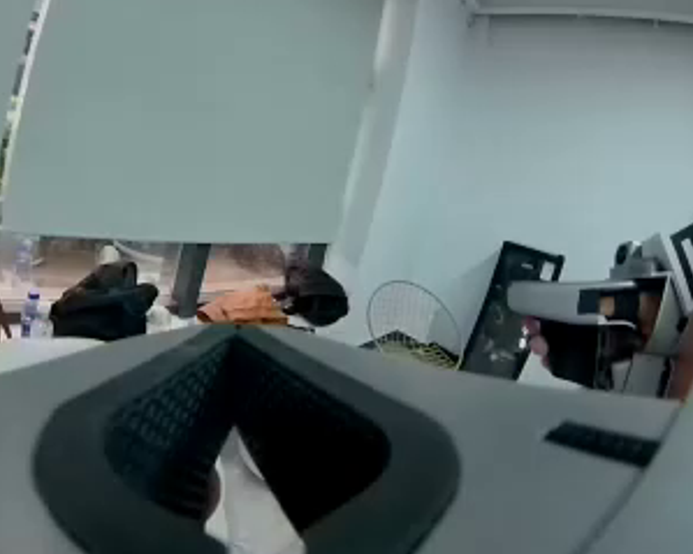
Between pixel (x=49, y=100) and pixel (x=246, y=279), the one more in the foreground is pixel (x=49, y=100).
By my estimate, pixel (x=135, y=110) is 35.6 inches from the camera.
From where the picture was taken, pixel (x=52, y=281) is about 48.1 inches away.
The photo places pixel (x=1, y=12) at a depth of 17.1 inches.
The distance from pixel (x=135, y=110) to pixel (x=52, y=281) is 36.0 inches.
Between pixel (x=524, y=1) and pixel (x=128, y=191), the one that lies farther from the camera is pixel (x=524, y=1).
